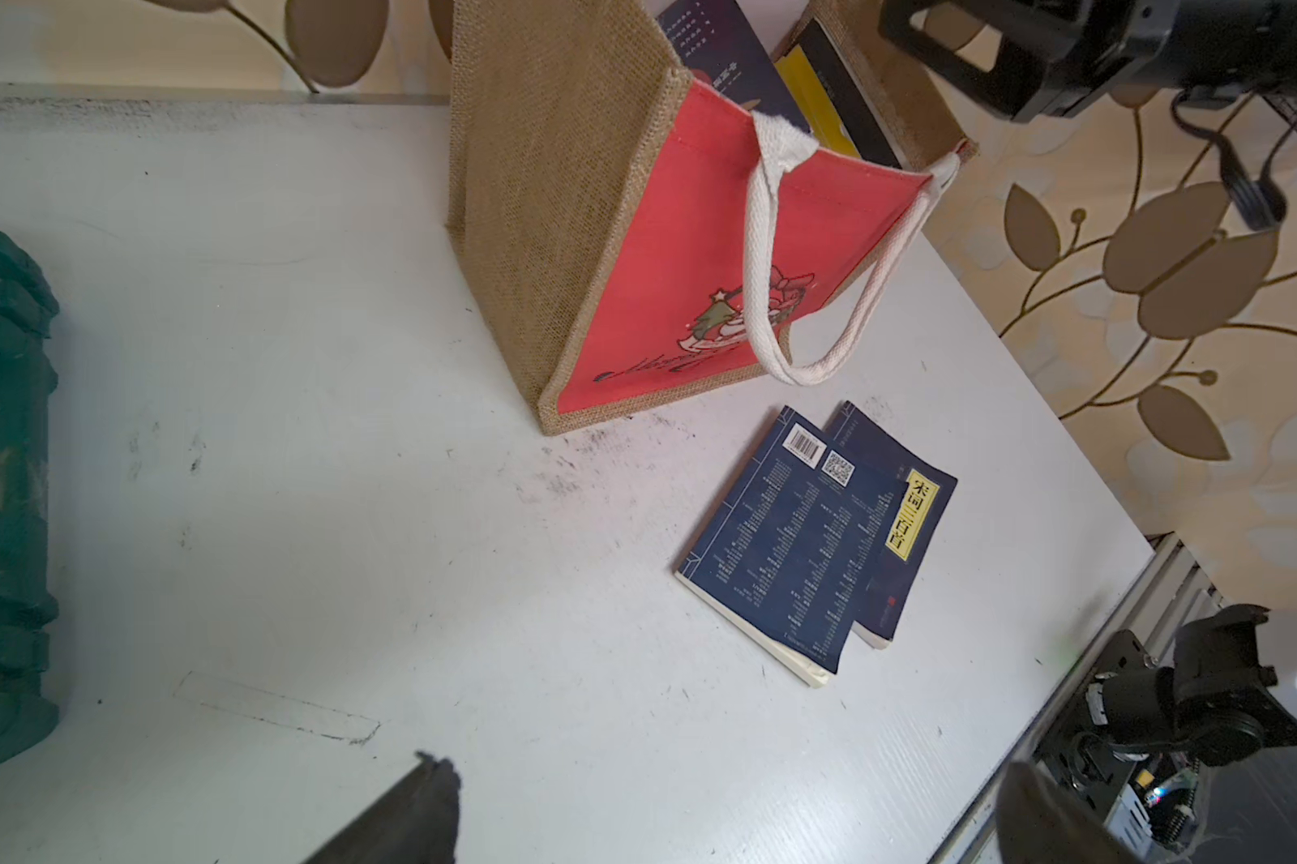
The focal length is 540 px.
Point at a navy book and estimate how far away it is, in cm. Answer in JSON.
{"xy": [787, 547], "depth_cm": 41.7}
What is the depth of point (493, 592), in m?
0.338
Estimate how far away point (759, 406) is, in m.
0.492
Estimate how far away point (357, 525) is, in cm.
32.4
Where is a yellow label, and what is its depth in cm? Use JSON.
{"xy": [922, 489], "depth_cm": 50.3}
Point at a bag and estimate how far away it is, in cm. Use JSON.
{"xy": [625, 186], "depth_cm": 24.6}
